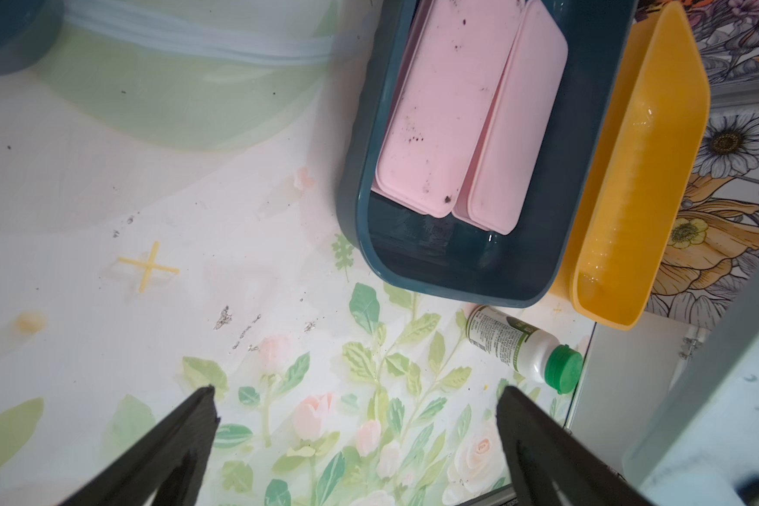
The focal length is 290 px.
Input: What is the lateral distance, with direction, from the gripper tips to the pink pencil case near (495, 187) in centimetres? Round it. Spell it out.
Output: thirteen centimetres right
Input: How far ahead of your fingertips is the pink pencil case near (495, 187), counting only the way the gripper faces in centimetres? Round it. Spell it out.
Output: twenty-one centimetres
